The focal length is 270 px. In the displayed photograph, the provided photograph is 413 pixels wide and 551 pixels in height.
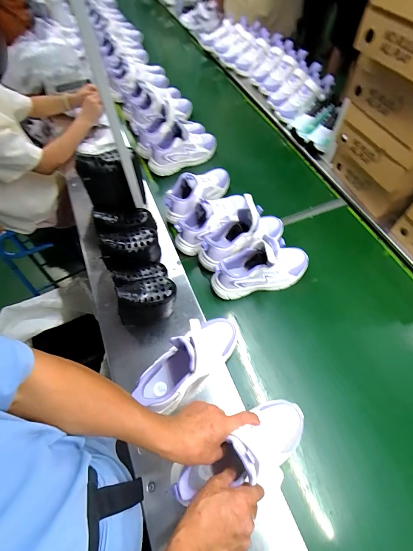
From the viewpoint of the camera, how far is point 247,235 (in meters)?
0.681

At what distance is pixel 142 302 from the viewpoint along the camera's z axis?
54.5cm

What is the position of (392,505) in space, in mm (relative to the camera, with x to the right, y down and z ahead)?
(402, 495, 577)

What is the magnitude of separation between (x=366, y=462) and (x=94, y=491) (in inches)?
23.58

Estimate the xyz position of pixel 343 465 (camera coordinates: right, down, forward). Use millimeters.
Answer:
(320, 441, 626)

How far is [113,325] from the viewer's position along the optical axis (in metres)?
0.656

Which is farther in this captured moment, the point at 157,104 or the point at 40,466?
the point at 157,104

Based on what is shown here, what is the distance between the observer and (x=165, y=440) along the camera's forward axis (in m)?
0.377

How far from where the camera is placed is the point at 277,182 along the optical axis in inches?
45.00

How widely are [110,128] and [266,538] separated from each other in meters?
1.262

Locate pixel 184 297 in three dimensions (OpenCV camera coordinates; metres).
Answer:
(-0.056, 0.054, 0.686)

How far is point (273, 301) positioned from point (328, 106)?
71.8 centimetres

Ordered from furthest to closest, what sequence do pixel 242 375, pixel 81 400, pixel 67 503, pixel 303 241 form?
pixel 303 241, pixel 242 375, pixel 81 400, pixel 67 503

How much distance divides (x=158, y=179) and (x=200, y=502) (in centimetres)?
90.1

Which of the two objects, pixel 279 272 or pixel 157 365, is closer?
pixel 157 365

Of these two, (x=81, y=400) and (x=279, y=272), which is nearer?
(x=81, y=400)

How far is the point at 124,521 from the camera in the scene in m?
0.369

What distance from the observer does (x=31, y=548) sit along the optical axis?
0.207 m

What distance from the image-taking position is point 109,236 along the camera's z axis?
0.628 meters

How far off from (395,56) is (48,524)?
2.833 ft

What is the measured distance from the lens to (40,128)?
148.5 cm

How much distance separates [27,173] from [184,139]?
21.48 inches

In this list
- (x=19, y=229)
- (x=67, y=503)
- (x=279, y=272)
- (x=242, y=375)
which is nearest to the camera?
(x=67, y=503)
